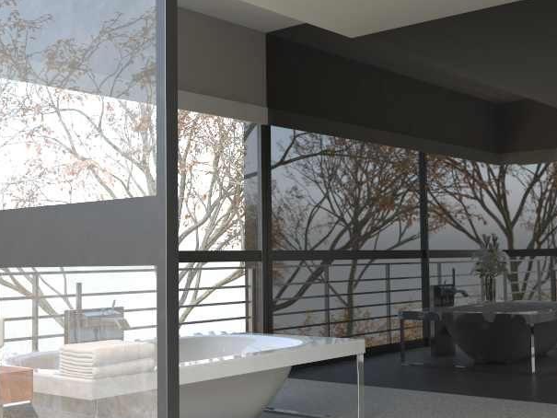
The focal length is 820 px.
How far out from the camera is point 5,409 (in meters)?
2.02

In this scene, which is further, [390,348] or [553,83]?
[390,348]

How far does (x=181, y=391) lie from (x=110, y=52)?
5.72 feet

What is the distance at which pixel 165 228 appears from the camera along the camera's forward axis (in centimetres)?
109

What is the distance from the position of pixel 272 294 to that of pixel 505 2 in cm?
310

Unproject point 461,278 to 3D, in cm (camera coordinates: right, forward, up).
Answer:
(133, 583, -50)

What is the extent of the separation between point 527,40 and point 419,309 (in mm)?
2109

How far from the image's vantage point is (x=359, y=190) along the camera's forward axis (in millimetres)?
6486

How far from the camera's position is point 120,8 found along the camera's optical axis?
11.8ft

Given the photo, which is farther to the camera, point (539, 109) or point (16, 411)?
point (539, 109)

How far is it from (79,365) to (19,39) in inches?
64.9

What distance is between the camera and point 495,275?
18.5 feet

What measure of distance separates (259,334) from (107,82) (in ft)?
8.64

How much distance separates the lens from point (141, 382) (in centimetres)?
228

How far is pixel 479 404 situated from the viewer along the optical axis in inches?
213

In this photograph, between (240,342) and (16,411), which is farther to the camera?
(240,342)

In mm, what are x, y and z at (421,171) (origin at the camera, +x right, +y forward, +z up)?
(1077, 6098, 282)

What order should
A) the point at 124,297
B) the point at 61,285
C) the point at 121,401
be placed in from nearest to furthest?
the point at 121,401 < the point at 124,297 < the point at 61,285

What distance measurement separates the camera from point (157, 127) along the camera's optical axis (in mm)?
1107

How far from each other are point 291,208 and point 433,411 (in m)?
2.35

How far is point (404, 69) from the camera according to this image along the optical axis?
20.5 feet

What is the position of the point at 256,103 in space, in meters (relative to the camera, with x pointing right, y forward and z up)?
(-0.19, 7.11, 0.91)

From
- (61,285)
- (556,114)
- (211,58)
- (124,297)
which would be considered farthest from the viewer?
(211,58)
